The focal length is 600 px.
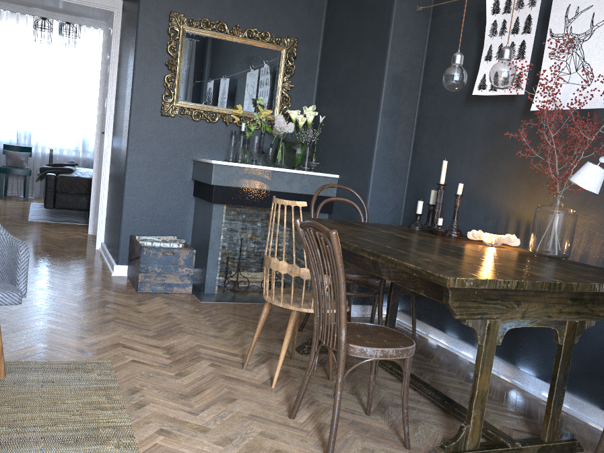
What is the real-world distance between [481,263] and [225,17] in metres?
3.27

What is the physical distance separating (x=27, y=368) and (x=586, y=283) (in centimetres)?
225

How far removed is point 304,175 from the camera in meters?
4.48

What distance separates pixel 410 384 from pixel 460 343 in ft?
2.78

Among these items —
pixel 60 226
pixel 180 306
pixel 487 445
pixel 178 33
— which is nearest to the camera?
pixel 487 445

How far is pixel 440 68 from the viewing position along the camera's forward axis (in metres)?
4.00

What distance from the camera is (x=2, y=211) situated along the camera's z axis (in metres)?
7.50

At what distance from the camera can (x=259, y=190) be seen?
437 cm

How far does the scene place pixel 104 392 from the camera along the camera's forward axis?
94.6 inches

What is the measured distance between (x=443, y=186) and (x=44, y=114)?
25.9 ft

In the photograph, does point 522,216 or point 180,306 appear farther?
point 180,306

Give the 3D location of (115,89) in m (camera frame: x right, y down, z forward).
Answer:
(-1.70, -1.25, 5.47)

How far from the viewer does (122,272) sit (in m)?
4.62

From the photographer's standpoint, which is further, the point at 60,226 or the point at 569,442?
the point at 60,226

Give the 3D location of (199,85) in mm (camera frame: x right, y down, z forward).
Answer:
(-794, -1090, 4657)

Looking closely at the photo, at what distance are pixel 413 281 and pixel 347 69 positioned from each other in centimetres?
261

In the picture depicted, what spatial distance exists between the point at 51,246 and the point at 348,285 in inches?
114

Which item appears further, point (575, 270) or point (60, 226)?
point (60, 226)

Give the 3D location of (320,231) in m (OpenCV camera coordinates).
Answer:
(0.06, 0.02, 2.07)

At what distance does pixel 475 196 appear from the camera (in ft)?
11.8

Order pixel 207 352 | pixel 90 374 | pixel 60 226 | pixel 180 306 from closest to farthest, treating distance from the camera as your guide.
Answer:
pixel 90 374 < pixel 207 352 < pixel 180 306 < pixel 60 226

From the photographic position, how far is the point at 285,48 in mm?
4879

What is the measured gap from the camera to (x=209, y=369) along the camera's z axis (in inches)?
111
